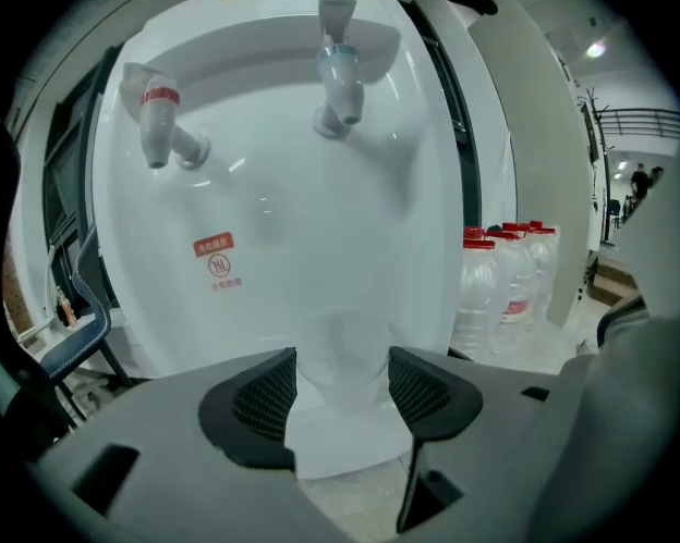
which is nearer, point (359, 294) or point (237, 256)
point (237, 256)
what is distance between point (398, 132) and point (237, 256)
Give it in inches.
6.5
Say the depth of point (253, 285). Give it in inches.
4.8
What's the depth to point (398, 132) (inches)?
4.2
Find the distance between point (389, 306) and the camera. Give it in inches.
6.1
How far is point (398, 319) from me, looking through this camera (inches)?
6.3
